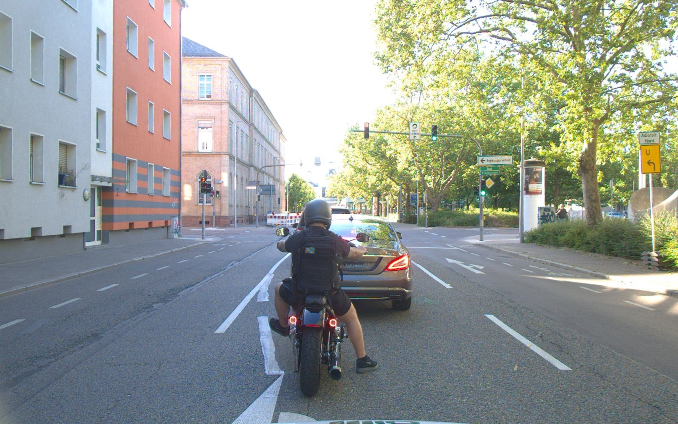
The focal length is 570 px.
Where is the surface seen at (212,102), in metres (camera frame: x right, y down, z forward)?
(-11.17, -8.49, 48.06)

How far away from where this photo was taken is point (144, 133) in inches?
996

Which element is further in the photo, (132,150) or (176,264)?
(132,150)

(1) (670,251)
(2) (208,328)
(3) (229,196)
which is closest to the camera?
(2) (208,328)

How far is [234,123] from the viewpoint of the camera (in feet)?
168

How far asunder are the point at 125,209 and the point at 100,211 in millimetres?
1488

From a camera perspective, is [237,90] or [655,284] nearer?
[655,284]

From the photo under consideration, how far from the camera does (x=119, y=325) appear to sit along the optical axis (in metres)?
7.88

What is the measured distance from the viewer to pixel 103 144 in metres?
21.3

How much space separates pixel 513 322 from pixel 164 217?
2316cm

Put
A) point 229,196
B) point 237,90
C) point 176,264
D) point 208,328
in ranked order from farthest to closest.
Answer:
1. point 237,90
2. point 229,196
3. point 176,264
4. point 208,328

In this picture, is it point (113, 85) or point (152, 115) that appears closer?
point (113, 85)

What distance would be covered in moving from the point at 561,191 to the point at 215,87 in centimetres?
3230

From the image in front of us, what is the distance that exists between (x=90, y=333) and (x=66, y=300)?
298 cm

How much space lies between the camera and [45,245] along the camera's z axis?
16918 mm

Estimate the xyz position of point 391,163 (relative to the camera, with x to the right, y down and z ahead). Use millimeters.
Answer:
(5838, -5412, 71656)

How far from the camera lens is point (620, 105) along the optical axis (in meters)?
20.9

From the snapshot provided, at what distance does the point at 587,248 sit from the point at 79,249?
1756cm

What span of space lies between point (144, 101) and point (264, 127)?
152 feet

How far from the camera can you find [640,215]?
57.1 feet

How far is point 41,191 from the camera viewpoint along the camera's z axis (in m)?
16.4

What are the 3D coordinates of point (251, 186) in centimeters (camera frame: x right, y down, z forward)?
(-986, -225, 6056)

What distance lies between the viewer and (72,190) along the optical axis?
18365 millimetres
